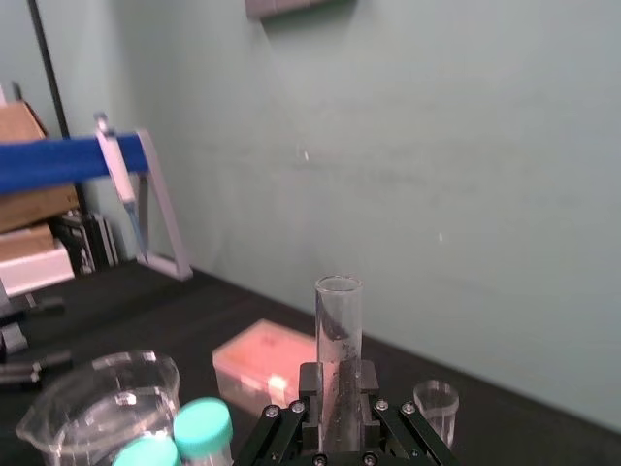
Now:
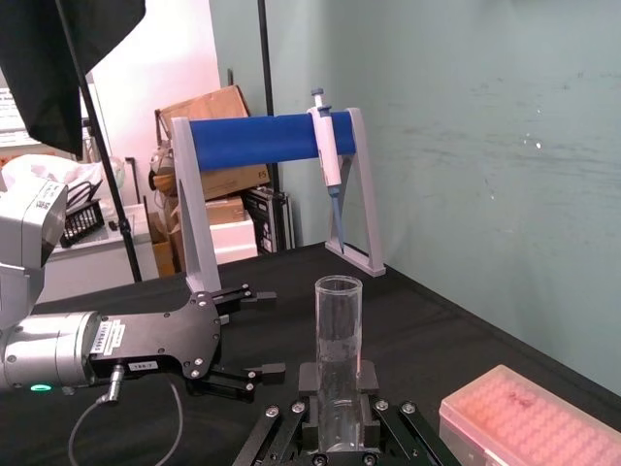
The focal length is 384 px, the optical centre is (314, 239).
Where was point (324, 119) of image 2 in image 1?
[110, 141]
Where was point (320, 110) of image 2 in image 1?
[104, 132]
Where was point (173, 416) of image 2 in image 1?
out of view
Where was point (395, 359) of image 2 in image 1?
[194, 340]
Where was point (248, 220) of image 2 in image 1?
[61, 249]
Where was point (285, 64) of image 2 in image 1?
[82, 81]
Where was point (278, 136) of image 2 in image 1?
[63, 158]
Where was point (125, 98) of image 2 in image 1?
out of view
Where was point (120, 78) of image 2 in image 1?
out of view
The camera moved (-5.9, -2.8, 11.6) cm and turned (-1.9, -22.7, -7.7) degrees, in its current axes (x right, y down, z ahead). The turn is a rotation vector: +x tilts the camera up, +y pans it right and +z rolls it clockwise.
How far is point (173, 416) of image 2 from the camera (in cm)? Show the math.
Same point in image 1: out of view, so can't triangulate
Depth by eye ≈ 38.2 cm
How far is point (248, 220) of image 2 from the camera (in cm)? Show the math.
Same point in image 1: (61, 249)
Lens distortion: small
With the camera's turn undone = (61, 249) rotated by (1.9, 22.7, 7.7) degrees = (243, 216)
Shift in x = 243 - 248 = -5 px, too small to triangulate
Depth by eye ≈ 174.0 cm
